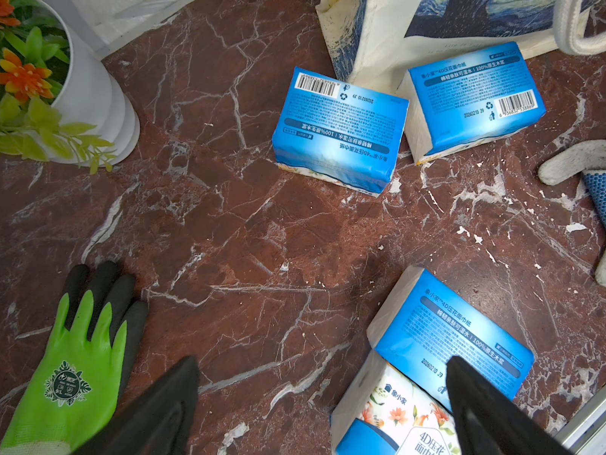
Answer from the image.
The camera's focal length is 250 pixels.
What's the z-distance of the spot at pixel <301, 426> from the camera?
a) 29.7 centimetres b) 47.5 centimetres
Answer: a
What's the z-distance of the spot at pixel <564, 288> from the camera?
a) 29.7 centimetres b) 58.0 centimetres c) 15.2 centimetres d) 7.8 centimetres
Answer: a
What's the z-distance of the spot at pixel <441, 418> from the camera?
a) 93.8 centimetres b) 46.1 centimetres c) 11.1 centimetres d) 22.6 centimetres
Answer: d
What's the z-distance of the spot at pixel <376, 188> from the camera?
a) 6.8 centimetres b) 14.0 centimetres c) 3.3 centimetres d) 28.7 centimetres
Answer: d
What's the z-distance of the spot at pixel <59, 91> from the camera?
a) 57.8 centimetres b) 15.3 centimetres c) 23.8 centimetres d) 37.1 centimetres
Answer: c
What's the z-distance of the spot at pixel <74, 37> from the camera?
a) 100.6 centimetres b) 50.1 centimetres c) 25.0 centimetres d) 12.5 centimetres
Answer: c
